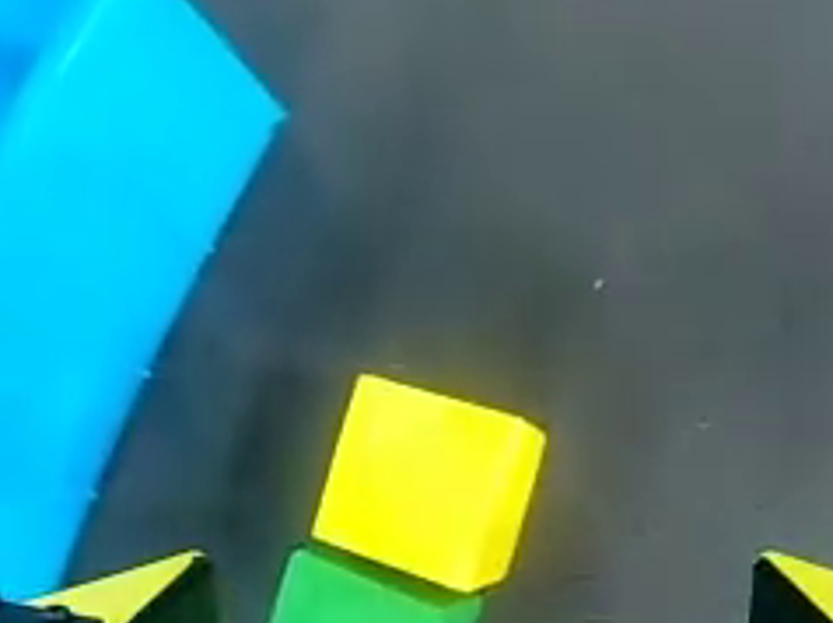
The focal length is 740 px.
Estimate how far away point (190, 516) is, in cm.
15.2
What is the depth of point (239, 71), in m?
0.15
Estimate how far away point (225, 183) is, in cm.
16.4
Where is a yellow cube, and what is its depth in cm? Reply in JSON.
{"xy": [428, 488], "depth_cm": 11.5}
